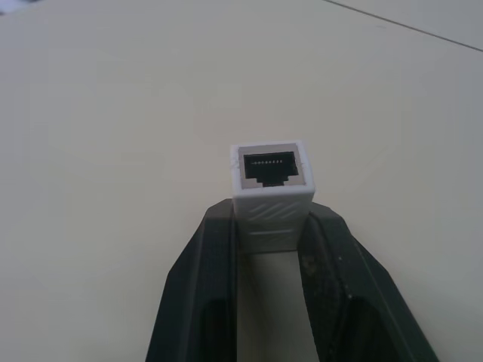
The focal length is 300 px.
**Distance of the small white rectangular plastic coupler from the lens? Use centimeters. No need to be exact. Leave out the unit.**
8

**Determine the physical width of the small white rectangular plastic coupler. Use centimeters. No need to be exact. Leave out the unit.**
2

